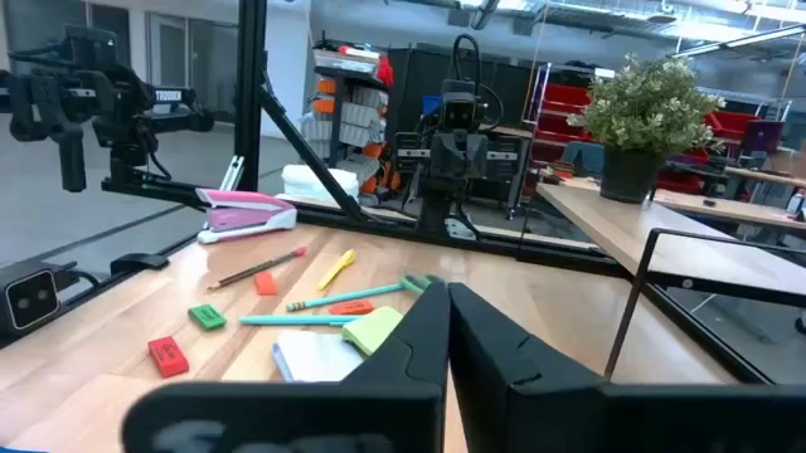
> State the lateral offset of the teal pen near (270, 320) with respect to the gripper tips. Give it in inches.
I'd say 6.0 in to the left.
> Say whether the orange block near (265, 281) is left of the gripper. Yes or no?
Yes.
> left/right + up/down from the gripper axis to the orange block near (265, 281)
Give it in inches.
Move 7.3 in to the left and 7.3 in down.
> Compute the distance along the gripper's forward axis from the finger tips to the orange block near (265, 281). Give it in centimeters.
Around 35.9 cm forward.
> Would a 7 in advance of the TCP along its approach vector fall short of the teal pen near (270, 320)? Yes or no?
Yes.
